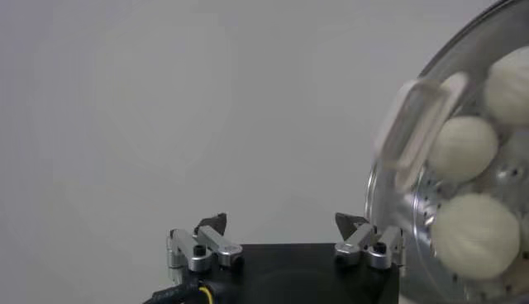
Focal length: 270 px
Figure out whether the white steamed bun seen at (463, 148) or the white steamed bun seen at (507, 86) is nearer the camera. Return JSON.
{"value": "white steamed bun seen at (507, 86)"}
